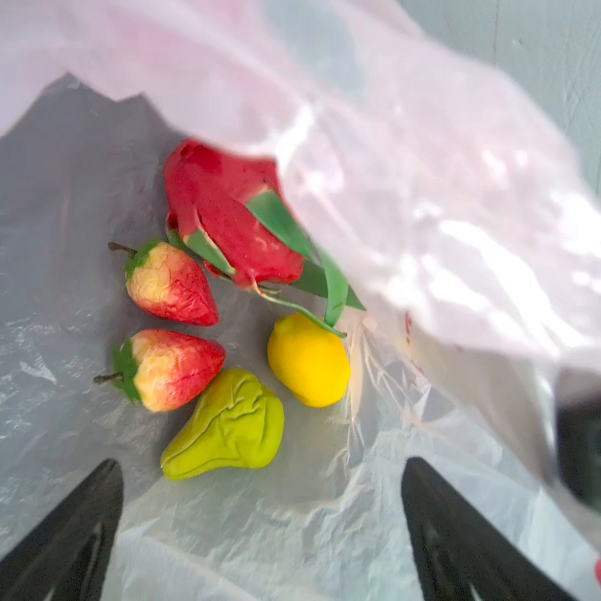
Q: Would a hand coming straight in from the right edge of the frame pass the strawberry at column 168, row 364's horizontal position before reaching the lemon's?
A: no
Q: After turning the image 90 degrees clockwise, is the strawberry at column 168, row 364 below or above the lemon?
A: above
